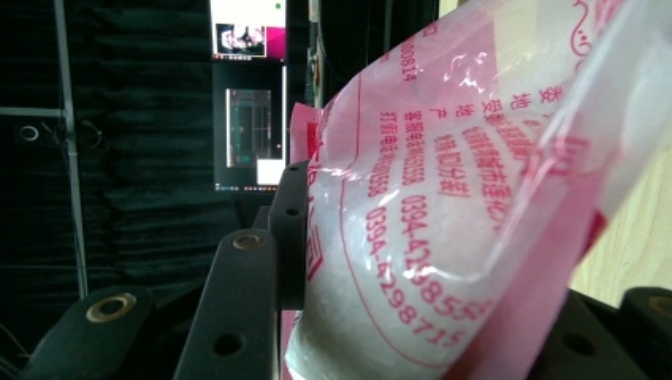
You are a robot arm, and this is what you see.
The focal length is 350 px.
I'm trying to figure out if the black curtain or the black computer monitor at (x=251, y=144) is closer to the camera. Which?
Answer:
The black computer monitor.
